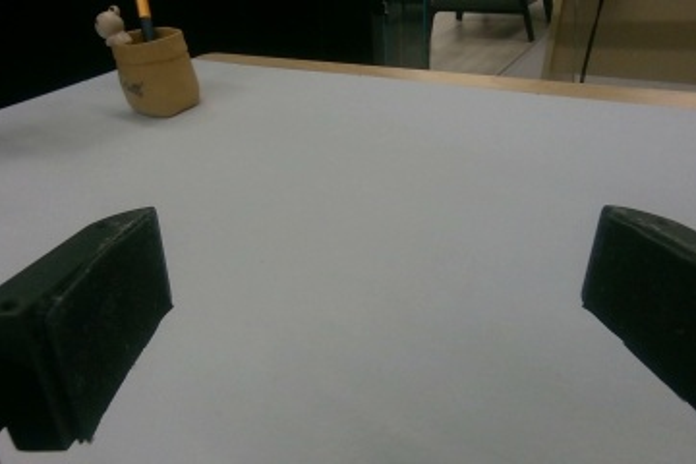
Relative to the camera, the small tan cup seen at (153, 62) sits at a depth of 42 cm.
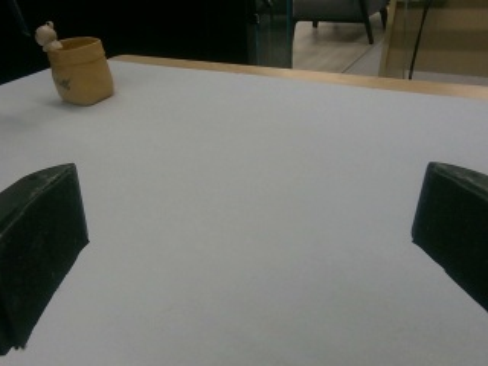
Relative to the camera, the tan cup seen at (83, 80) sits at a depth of 45 cm.
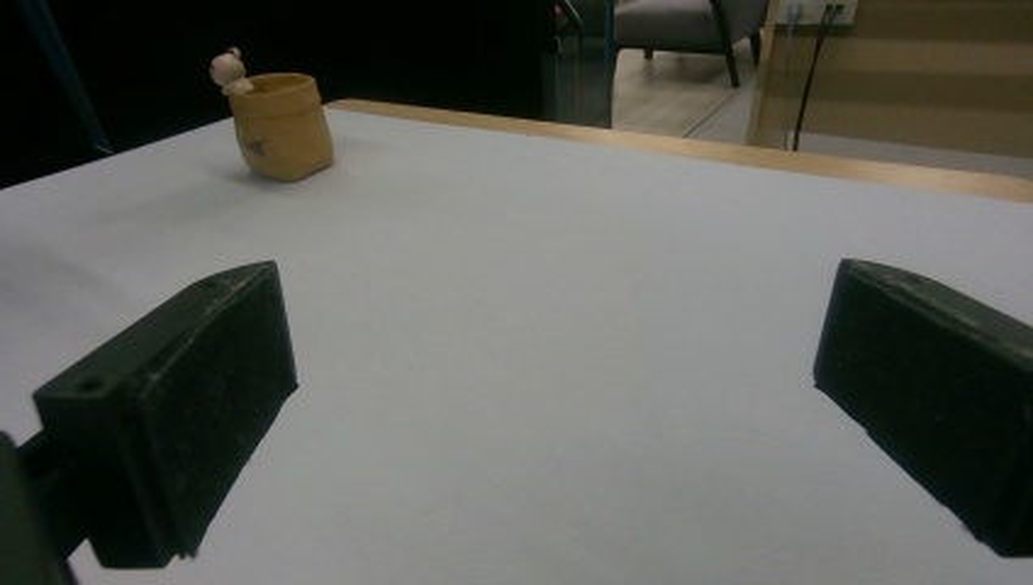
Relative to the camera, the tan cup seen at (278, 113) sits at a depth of 44 cm.
